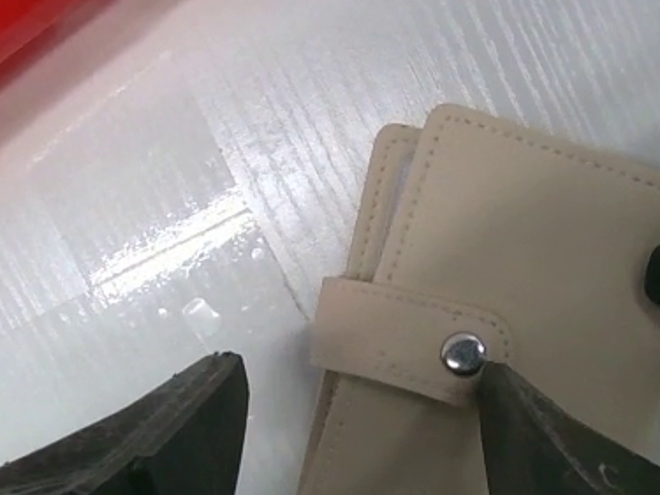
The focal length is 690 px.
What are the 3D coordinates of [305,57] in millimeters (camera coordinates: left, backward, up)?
(6, -175, 47)

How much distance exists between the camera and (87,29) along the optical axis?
184 mm

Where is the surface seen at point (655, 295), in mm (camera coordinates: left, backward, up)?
(-73, -149, -11)

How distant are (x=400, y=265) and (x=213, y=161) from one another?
0.056 metres

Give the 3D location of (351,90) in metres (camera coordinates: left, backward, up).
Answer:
(-0.005, -0.174, 0.038)

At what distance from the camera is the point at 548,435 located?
9.4 cm

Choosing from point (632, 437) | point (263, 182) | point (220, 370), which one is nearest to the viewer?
point (220, 370)

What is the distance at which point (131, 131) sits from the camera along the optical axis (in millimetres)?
185

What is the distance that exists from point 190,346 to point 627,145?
0.399 ft

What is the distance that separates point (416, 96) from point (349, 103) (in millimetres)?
17

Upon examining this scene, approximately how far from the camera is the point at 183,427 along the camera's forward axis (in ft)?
0.344

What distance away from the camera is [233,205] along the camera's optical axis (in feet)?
0.594

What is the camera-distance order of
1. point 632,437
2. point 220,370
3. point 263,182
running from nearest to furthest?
point 220,370 < point 632,437 < point 263,182

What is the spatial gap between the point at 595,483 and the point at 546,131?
0.349 ft

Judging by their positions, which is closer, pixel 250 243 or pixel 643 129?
pixel 643 129

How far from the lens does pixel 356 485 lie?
0.167m

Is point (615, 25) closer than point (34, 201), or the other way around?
point (615, 25)

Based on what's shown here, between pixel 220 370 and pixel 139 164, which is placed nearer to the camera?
pixel 220 370

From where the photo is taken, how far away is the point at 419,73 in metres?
0.170

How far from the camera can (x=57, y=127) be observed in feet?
0.618

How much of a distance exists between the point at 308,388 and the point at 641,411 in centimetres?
8.3

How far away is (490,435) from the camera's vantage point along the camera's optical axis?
12.9 cm

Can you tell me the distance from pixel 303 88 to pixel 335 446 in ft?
0.291
